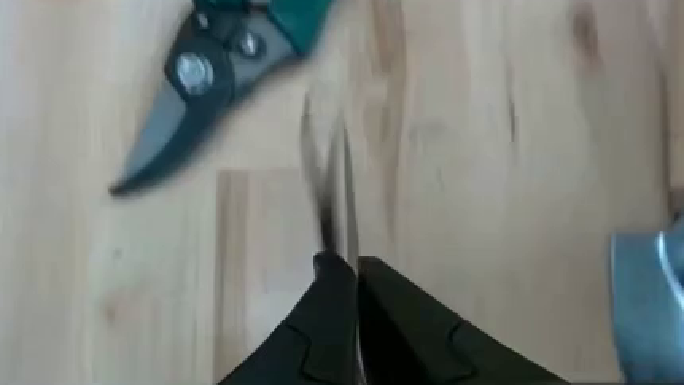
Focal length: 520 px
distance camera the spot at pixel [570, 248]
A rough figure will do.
About 16 cm
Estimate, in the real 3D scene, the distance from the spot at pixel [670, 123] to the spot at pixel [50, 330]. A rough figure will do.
About 21 cm
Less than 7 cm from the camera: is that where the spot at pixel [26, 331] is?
No
